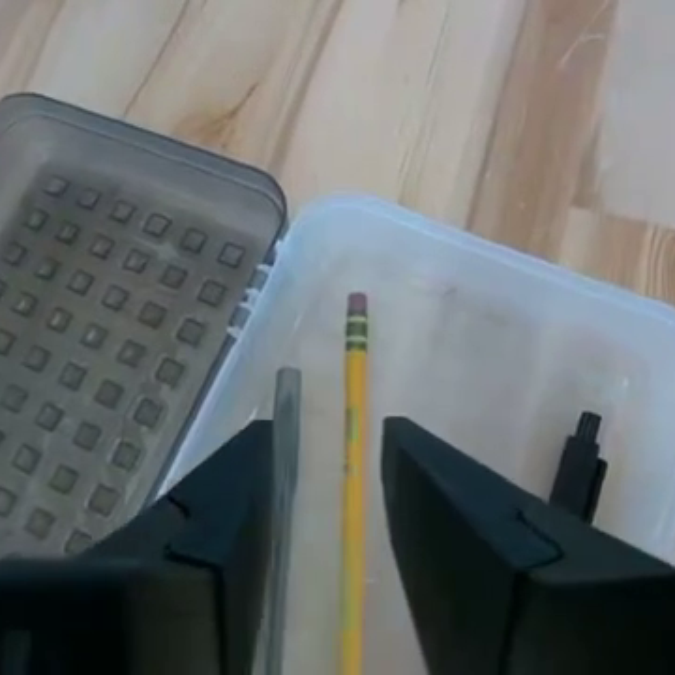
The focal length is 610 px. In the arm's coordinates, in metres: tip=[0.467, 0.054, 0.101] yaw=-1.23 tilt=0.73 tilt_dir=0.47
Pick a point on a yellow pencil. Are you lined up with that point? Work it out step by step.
Yellow pencil: pixel (355, 467)
Where the gripper would land if it went straight down: (344, 509)
Gap right in the image ≈ 0.004 m
Gap up in the image ≈ 0.012 m
Image right, in the arm's axes = (cos(yaw), sin(yaw)) = (cos(-1.23), sin(-1.23)) = (0.334, -0.942)
Image up, in the arm's axes = (-sin(yaw), cos(yaw)) = (0.942, 0.334)
Move = gap right × image right + gap up × image up = 0.004 × (0.334, -0.942) + 0.012 × (0.942, 0.334) = (0.013, 0.000) m
Goal = tip + move = (0.467, 0.054) + (0.013, 0.000) = (0.480, 0.054) m
Length of the move = √(0.013² + 0.000²) = 0.013 m
Lined up (within 0.02 m)? 0.013 < 0.02, so yes
